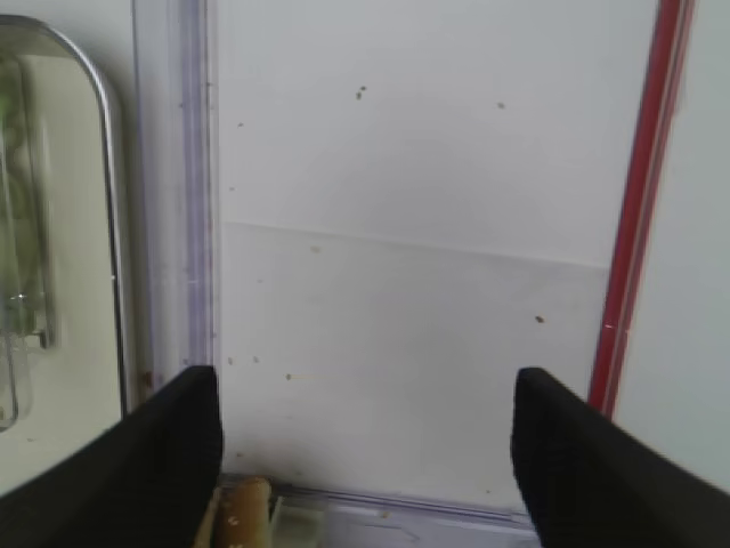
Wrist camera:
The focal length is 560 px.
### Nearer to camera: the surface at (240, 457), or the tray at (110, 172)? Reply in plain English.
The tray at (110, 172) is nearer the lens.

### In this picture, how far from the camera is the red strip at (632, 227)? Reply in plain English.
It's 20.5 centimeters away.

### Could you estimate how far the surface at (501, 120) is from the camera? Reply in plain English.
About 20.0 centimeters from the camera.

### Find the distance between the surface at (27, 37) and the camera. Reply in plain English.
Roughly 19.3 centimeters from the viewpoint.

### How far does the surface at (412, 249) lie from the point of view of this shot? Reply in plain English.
21.5 centimeters or so.

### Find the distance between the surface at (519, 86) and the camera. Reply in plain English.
Somewhere near 19.6 centimeters.

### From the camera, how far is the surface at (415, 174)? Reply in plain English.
Somewhere near 20.8 centimeters.

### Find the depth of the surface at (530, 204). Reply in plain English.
Maybe 20.7 centimeters.

